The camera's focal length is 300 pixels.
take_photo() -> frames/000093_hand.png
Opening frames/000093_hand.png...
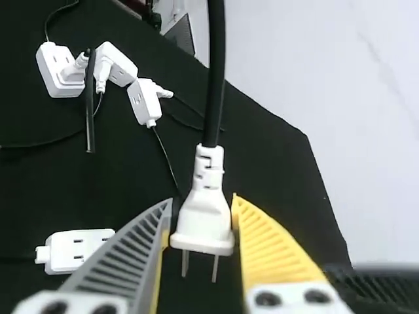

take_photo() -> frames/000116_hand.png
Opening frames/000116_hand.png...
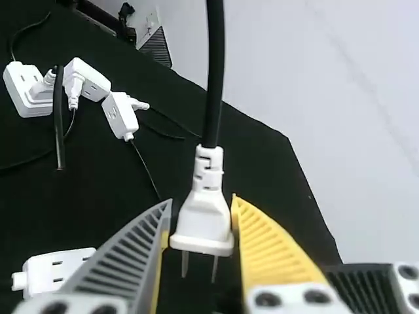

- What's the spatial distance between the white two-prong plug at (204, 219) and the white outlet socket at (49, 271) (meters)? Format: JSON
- {"answer_m": 0.160}
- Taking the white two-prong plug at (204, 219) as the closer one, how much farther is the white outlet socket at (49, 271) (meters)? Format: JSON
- {"answer_m": 0.101}
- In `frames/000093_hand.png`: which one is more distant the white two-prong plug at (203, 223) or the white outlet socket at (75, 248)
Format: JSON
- {"answer": "white outlet socket"}
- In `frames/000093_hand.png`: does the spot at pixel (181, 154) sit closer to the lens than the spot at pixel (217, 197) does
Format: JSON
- {"answer": false}
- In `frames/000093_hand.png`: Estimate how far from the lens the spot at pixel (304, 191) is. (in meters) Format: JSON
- {"answer_m": 0.617}
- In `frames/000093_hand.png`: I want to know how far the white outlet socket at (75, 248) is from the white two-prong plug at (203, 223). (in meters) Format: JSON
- {"answer_m": 0.154}
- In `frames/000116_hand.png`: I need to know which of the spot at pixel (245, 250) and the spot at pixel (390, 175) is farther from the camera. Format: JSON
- {"answer": "spot at pixel (390, 175)"}
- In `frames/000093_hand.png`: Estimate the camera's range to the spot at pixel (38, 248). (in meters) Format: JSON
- {"answer_m": 0.216}
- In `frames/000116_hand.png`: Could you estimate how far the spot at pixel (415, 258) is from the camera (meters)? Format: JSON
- {"answer_m": 0.626}
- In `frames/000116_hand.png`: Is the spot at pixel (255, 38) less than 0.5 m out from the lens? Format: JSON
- {"answer": false}
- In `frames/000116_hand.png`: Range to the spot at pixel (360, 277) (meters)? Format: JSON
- {"answer_m": 0.108}
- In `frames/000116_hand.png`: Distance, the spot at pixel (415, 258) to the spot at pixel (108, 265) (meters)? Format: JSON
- {"answer_m": 0.747}
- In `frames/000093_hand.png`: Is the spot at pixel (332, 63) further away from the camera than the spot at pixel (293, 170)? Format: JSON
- {"answer": true}
